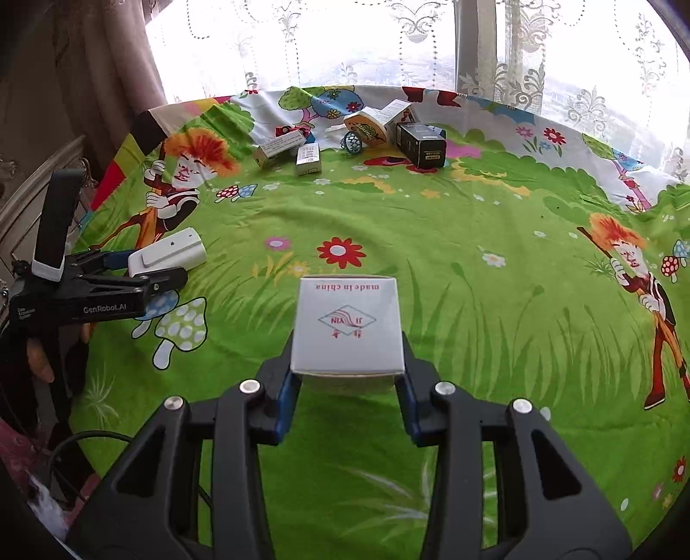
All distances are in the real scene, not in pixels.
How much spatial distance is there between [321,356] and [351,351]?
0.011 meters

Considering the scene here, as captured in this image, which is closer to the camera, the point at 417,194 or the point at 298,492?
the point at 298,492

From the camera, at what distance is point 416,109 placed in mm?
390

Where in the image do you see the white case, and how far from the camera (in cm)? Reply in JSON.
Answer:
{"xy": [173, 252], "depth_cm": 20.5}

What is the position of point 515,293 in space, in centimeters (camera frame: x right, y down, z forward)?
(12.2, 1.9, 16.8)

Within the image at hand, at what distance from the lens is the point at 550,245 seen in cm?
19.8

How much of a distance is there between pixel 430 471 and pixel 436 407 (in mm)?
67

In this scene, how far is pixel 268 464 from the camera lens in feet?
0.358

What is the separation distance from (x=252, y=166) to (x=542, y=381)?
16.66 inches

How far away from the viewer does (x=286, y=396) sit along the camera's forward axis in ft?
0.258

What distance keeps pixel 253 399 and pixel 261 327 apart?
0.102 m

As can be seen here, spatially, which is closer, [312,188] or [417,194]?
[417,194]

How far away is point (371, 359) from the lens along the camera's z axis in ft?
0.287

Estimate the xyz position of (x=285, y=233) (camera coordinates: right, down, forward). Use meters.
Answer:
(-0.058, -0.032, 0.238)

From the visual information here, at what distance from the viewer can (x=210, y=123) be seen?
34.1 cm

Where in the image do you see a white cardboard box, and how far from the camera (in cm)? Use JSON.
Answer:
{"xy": [347, 323], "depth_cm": 9.5}

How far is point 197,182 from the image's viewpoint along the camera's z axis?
0.324m

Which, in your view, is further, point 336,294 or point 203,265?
point 203,265

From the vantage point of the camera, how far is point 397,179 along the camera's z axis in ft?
0.960
